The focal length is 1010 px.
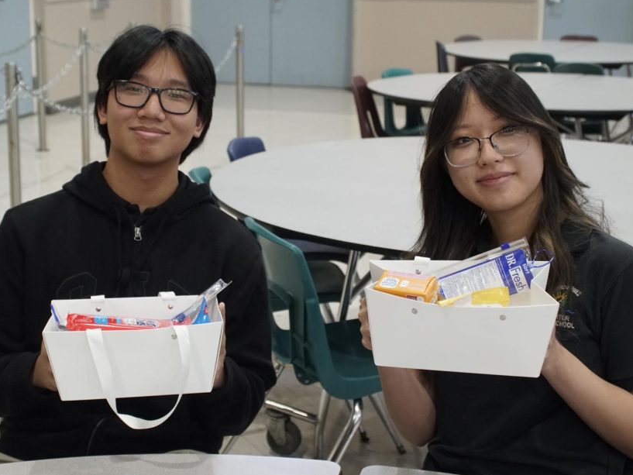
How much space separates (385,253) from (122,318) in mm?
1136

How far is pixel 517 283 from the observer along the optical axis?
4.23 feet

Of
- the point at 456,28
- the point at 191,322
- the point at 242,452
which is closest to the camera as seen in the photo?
the point at 191,322

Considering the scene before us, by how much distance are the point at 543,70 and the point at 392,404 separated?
204 inches

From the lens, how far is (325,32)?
1092 centimetres

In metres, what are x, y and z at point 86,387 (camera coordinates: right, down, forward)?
(-0.29, 0.19, 1.25)

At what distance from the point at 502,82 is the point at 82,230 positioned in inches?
29.2

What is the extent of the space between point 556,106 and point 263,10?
23.1ft

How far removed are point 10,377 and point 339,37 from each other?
380 inches

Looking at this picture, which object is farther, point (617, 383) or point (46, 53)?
point (46, 53)

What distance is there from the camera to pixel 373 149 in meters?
3.69

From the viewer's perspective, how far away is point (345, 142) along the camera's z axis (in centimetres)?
383

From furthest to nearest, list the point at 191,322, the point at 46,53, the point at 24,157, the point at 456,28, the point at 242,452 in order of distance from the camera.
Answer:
the point at 456,28 > the point at 46,53 > the point at 24,157 > the point at 242,452 > the point at 191,322

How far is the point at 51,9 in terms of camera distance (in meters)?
8.85

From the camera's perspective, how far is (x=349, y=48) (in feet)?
35.8

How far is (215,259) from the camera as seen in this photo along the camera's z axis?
1.73m

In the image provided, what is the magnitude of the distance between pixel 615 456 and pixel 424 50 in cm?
929

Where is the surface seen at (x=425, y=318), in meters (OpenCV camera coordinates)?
(0.13, 0.10, 1.22)

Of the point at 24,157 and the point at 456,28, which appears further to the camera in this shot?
the point at 456,28

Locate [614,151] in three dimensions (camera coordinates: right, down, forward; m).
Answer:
(1.04, -0.30, 3.62)

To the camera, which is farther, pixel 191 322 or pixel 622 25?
pixel 622 25

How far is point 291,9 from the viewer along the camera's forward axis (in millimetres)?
10966

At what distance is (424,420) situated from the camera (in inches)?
62.7
